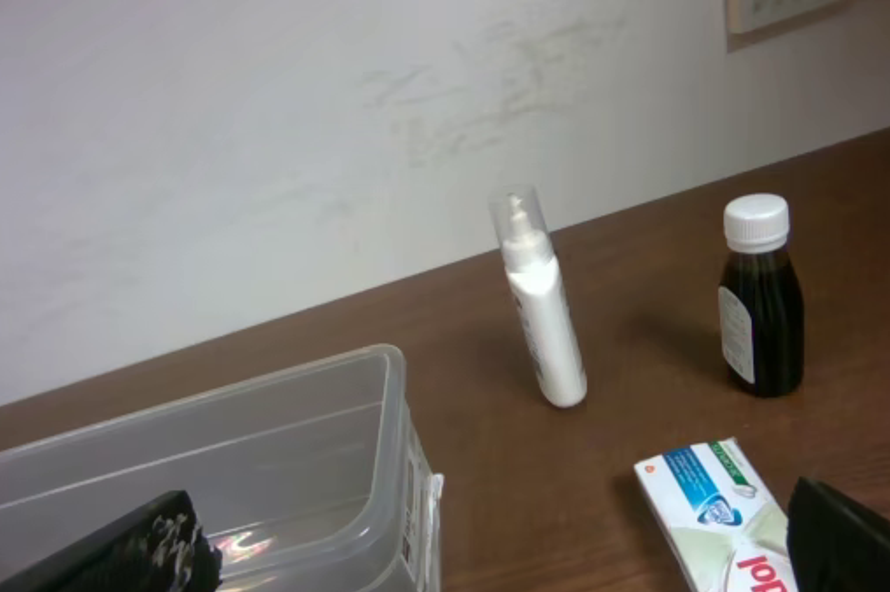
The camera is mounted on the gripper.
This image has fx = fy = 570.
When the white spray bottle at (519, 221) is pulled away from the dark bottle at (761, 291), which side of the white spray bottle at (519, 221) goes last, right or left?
right
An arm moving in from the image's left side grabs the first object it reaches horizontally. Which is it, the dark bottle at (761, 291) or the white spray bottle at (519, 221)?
the white spray bottle
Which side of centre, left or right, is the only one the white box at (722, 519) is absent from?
left
